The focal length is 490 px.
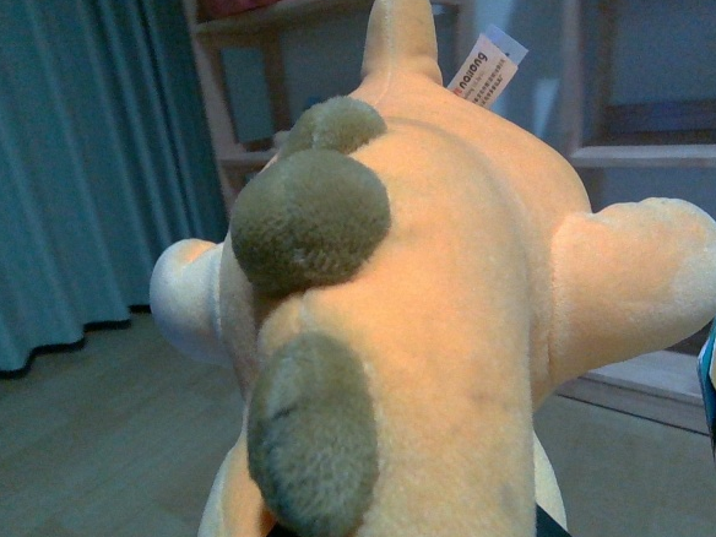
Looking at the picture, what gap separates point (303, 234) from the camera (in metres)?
0.069

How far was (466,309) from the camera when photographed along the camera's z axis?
0.078 metres

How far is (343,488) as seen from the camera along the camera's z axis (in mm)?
61

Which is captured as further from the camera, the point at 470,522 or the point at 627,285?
the point at 627,285

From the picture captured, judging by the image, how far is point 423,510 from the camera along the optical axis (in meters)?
0.063

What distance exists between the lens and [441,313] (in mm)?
75

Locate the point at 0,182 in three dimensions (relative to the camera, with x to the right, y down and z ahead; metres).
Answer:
(-0.938, -0.227, 1.254)

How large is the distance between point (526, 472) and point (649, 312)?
0.231 ft

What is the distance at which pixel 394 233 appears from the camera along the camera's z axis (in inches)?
3.12

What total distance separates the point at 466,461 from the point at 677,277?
0.300 ft

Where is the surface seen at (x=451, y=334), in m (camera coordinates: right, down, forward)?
(0.014, 0.010, 0.074)

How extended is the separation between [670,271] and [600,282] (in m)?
0.017

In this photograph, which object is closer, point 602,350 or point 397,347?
point 397,347

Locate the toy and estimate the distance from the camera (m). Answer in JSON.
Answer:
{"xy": [446, 345], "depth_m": 0.072}

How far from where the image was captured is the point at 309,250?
6.9 cm

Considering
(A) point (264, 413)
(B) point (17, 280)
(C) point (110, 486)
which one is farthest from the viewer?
(B) point (17, 280)

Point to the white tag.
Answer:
[486,63]

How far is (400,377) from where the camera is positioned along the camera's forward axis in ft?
0.221
